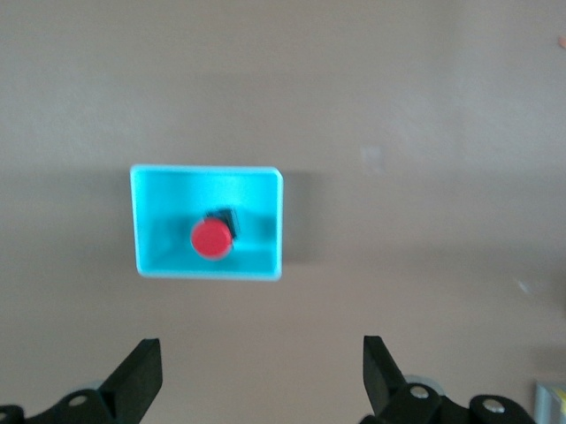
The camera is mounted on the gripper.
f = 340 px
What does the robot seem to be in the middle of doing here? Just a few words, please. Possibly reaching toward a bin
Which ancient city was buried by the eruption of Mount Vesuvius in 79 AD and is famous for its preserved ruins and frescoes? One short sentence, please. Pompeii was buried by the eruption of Mount Vesuvius in 79 AD.
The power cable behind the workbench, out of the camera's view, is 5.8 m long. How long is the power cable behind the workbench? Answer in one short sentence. The power cable is 5.8 m long.
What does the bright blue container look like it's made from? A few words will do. Probably plastic
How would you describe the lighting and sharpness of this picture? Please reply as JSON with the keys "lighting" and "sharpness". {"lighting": "dim and soft", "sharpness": "slightly soft"}
What's the camera's distance to the red button @ (212, 239)? Maybe 13.0 inches.
